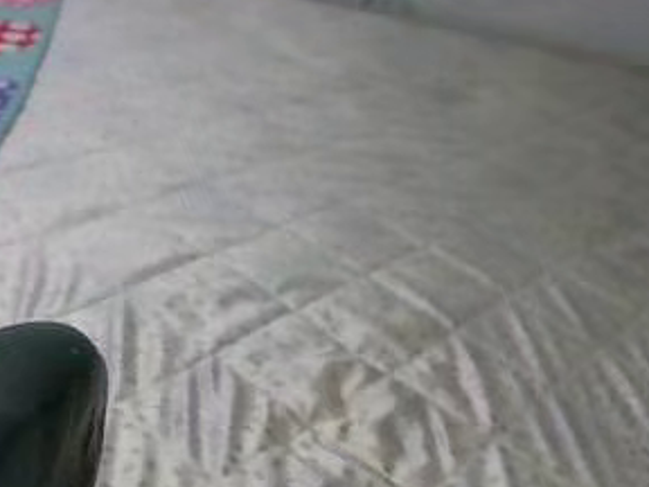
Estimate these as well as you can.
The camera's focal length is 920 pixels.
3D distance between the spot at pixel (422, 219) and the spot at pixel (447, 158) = 16.8 centimetres.
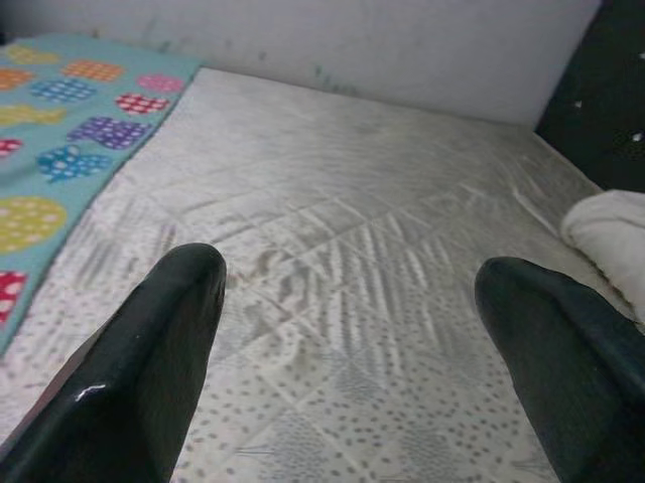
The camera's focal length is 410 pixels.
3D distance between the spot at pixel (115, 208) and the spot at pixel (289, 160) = 39.3 centimetres.
